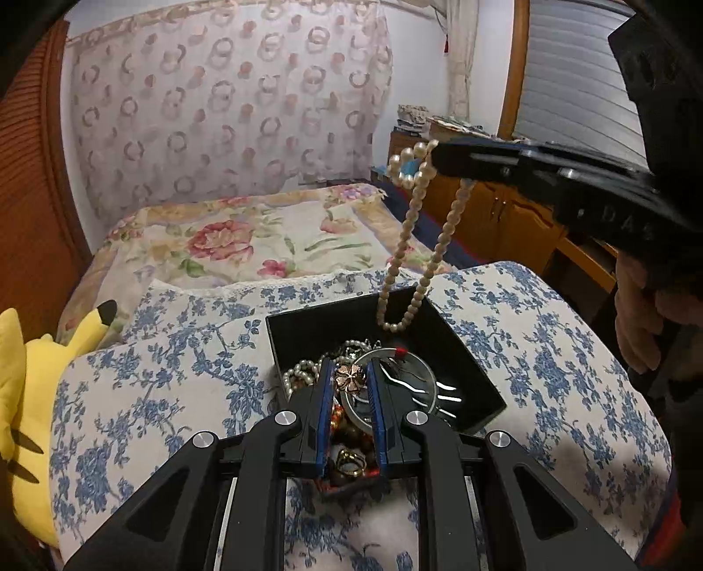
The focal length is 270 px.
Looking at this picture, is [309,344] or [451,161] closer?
[451,161]

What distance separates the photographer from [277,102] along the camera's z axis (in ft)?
4.630

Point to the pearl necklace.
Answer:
(437,253)

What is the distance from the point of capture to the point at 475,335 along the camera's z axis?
0.268 metres

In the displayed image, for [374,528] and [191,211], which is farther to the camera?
[191,211]

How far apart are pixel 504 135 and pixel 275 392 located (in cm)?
204.6

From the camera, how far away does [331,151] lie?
1.794 m

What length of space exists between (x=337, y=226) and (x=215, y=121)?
49.13 inches

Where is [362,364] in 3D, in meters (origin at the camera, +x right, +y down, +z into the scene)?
(0.008, 0.049, 0.198)

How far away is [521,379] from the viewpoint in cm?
22.7

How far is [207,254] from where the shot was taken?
0.802m

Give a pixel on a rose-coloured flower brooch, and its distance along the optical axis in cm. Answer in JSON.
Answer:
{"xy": [349, 378], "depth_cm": 18.6}

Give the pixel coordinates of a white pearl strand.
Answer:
(301, 373)

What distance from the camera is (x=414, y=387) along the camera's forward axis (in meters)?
0.195

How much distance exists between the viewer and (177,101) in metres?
1.087

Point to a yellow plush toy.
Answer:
[17, 395]

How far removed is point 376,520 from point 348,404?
88 millimetres

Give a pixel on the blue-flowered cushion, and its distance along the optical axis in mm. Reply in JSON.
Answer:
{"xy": [167, 395], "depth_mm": 182}

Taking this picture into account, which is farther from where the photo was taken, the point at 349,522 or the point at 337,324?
the point at 337,324

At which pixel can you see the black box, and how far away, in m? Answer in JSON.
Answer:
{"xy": [461, 347], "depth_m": 0.184}

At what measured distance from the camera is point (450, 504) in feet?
0.150

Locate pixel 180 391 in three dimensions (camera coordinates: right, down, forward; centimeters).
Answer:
(-14.5, 7.9, 18.8)

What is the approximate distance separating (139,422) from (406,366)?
23.0cm
